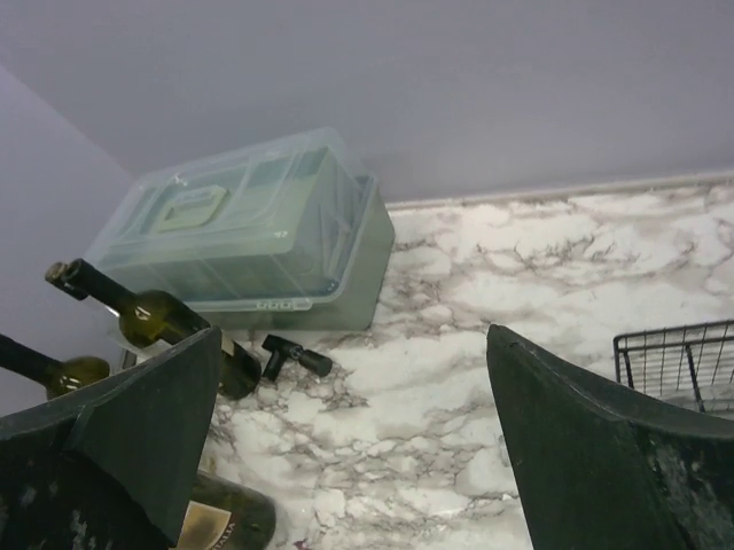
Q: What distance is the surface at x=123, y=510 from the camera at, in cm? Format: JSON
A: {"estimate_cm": 9.0}
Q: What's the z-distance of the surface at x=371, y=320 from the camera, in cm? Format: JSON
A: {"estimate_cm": 62.4}
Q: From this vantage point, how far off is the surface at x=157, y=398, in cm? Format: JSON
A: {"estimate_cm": 10.4}
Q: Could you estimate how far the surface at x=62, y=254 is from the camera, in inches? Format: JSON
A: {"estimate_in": 31.1}
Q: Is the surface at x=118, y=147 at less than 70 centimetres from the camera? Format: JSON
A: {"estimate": false}
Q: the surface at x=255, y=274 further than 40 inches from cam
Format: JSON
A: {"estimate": false}
